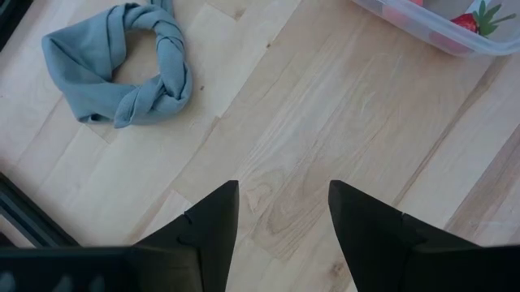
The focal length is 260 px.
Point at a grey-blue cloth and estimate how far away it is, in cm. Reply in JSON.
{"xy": [84, 48], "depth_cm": 28.3}
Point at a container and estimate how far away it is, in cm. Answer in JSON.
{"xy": [421, 19], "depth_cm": 20.6}
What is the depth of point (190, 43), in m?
0.293
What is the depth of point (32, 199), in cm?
31.2
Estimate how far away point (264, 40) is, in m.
0.278
